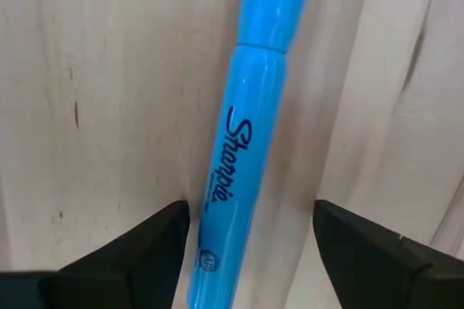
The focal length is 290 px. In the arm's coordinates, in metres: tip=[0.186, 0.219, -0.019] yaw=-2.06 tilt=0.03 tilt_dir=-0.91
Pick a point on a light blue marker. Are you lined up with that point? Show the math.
Light blue marker: at (245, 154)
Where the gripper would land: (252, 215)
Gap right in the image ≈ -0.004 m
Gap up in the image ≈ 0.027 m
Image right, in the arm's axes = (cos(yaw), sin(yaw)) = (cos(-2.06), sin(-2.06)) = (-0.470, -0.883)
Image up, in the arm's axes = (-sin(yaw), cos(yaw)) = (0.883, -0.470)
Move = gap right × image right + gap up × image up = -0.004 × (-0.470, -0.883) + 0.027 × (0.883, -0.470) = (0.026, -0.009) m
Target = tip + move = (0.186, 0.219) + (0.026, -0.009) = (0.212, 0.210) m
Distance to move = √(0.026² + (-0.009)²) = 0.028 m
Lined up (within 0.02 m)? 0.028 ≥ 0.02, so no
